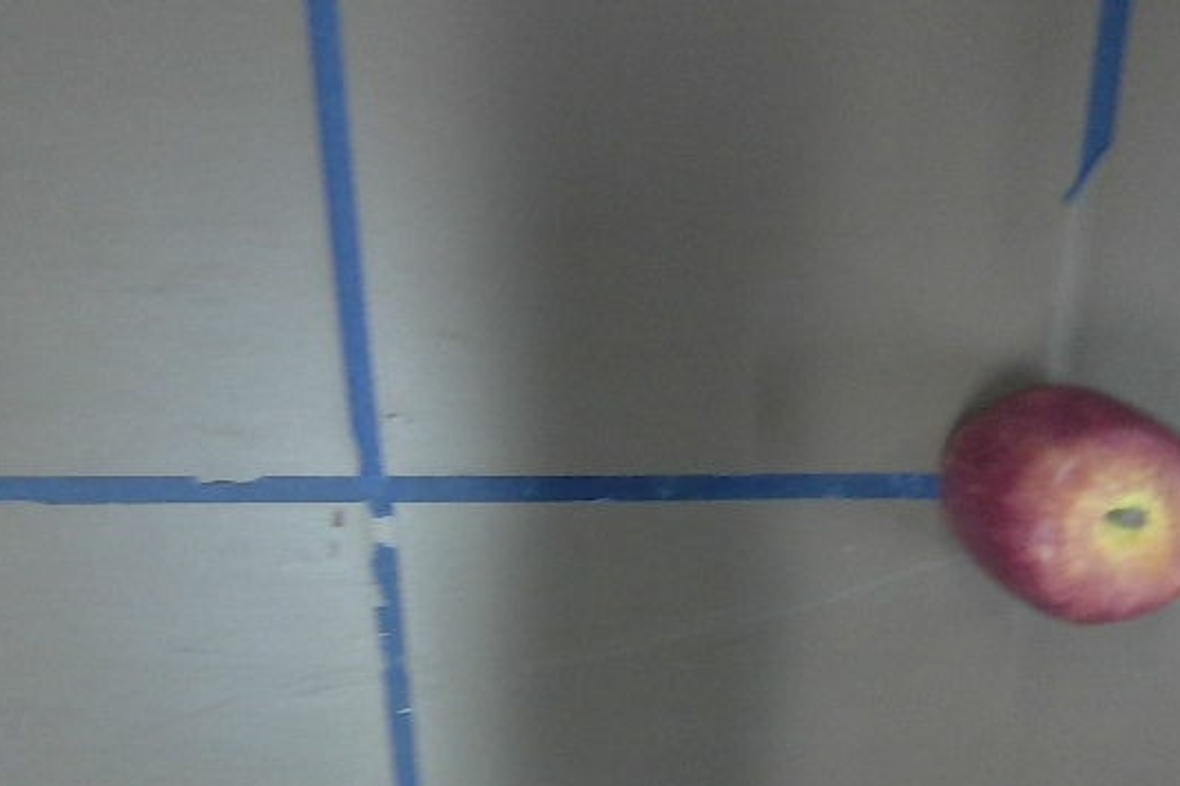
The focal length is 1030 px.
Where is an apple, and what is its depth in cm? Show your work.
Location: (1083, 505)
Edge pixels: (1021, 597), (1135, 407)
Size in the image = sqrt((1135 - 1021)^2 + (597 - 407)^2) = 222 px
True size ≈ 6.7 cm
Depth = focal length * true size / size in the image = 1030 * 6.7 / 222 = 31.1 cm
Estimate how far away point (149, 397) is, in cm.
35.7
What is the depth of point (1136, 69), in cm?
32.2
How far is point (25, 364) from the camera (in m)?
0.353
